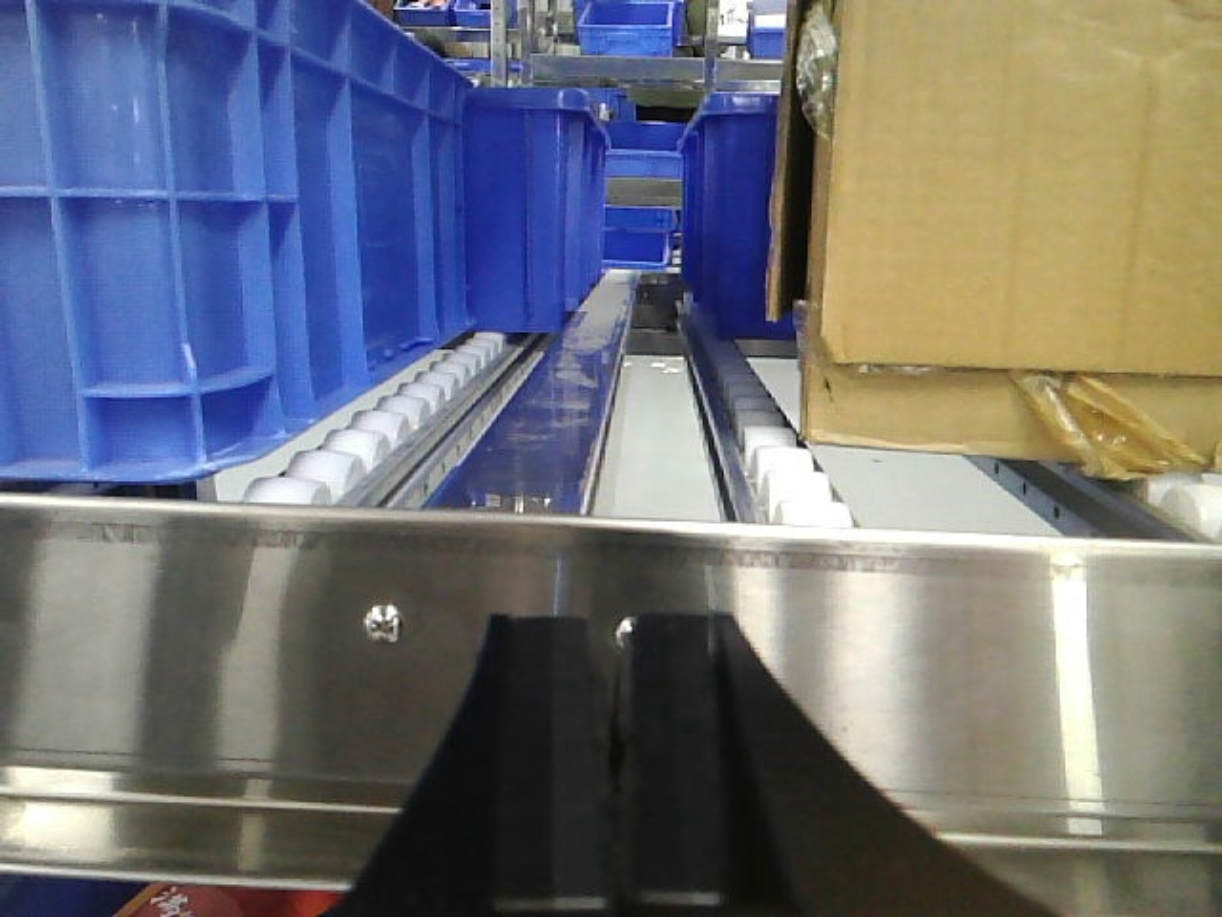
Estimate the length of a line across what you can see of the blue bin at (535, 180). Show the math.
Real size ≈ 18.0 cm
Endpoints: (535, 90), (535, 331)
Size in the image = 331 - 90 = 241 px
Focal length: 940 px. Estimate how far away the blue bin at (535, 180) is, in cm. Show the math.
Depth = focal length * real size / size in the image = 940 * 18.0 / 241 = 70.2 cm
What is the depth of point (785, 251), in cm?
42.0
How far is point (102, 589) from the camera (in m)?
0.222
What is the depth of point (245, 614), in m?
0.218
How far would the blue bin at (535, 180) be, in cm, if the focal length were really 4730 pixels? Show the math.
Depth = focal length * real size / size in the image = 4730 * 18.0 / 241 = 353.3 cm
